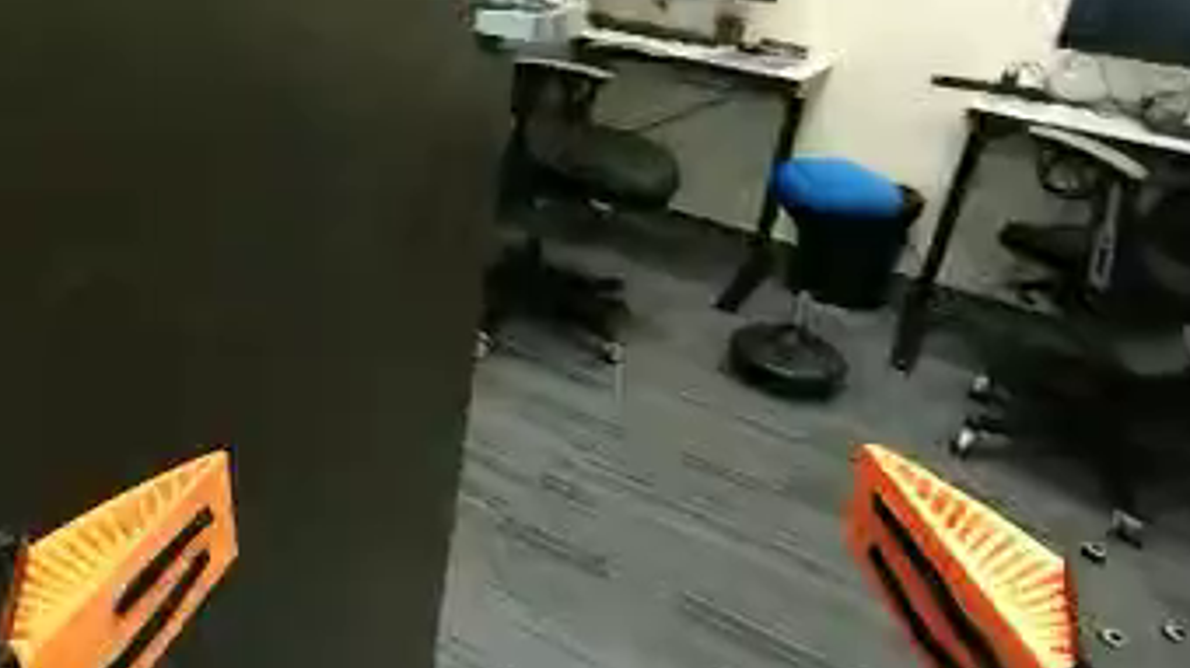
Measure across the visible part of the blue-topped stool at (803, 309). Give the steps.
Physical span ≈ 62.5 cm
Edge pixels: (773, 389), (859, 164)
Apparent span = sqrt((859 - 773)^2 + (389 - 164)^2) = 241 px
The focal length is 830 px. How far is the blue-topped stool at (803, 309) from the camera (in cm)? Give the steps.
Distance = focal length * physical span / apparent span = 830 * 62.5 / 241 = 215.2 cm
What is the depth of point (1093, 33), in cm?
231.7
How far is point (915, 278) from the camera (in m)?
2.950
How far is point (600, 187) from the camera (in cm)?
203.1
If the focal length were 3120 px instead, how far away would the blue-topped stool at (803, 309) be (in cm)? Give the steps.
Distance = focal length * physical span / apparent span = 3120 * 62.5 / 241 = 809.1 cm
